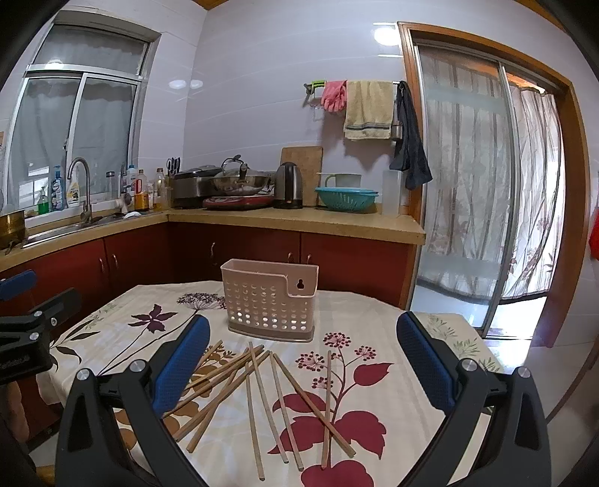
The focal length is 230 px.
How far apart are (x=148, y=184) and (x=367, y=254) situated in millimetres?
1387

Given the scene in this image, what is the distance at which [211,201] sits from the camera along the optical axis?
1040 millimetres

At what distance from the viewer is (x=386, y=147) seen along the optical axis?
108.9 cm

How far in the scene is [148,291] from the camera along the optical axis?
60.0 cm

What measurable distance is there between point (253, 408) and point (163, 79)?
6.897ft

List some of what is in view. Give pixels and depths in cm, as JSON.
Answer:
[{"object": "unfilled basket", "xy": [270, 300], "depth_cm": 42.0}]

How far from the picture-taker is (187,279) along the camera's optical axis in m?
1.069

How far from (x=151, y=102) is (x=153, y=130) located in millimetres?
238

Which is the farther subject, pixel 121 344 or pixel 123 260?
pixel 123 260

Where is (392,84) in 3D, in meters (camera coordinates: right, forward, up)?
(0.482, 0.906, 0.897)

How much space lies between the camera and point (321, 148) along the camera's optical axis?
120.7 cm

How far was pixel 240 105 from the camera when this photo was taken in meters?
1.323

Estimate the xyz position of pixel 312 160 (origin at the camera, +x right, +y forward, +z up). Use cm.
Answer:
(5.7, 122.3, 51.9)

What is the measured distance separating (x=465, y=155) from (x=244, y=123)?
1.491 metres

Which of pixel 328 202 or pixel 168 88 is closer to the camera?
pixel 328 202

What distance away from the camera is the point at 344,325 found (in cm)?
50.1

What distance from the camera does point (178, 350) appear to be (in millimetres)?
79
